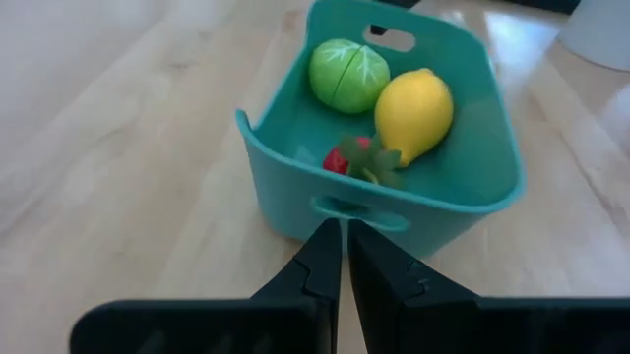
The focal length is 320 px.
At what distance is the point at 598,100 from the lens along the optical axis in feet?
0.965

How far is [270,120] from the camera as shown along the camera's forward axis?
150mm

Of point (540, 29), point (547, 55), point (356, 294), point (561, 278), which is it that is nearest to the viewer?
point (356, 294)

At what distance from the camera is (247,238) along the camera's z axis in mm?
147

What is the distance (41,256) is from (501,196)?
180 mm

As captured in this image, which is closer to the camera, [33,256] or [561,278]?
[33,256]

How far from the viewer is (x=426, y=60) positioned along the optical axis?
0.211 m

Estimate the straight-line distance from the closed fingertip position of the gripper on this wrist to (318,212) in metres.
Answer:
0.014

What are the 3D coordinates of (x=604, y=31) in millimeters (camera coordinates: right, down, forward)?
(304, -157, 334)

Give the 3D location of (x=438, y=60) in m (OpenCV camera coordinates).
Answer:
(0.079, -0.078, 0.207)

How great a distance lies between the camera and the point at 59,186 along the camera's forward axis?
0.151 meters

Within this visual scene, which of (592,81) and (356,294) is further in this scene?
(592,81)

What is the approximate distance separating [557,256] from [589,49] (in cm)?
31.2

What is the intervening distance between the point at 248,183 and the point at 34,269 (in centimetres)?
9.3

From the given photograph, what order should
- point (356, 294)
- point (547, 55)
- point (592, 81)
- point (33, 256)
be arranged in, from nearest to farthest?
point (356, 294)
point (33, 256)
point (592, 81)
point (547, 55)

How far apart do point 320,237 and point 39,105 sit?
199 millimetres

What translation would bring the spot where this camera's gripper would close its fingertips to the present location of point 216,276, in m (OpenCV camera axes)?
(-0.052, 0.021, 0.023)

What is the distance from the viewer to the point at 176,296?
0.125 metres

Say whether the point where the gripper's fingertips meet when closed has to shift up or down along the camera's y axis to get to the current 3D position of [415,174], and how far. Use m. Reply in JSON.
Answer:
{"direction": "up", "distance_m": 0.022}

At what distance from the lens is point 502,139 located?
0.441 ft

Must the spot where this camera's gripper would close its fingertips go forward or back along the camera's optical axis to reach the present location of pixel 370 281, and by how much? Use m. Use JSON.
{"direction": "back", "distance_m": 0.031}

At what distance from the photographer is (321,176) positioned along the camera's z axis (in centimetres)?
9.9

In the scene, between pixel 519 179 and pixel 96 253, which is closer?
pixel 519 179

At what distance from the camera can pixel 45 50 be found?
222mm

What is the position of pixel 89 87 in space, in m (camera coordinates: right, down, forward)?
(-0.147, -0.060, 0.203)

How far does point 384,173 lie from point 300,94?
0.257 feet

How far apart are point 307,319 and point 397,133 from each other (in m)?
0.154
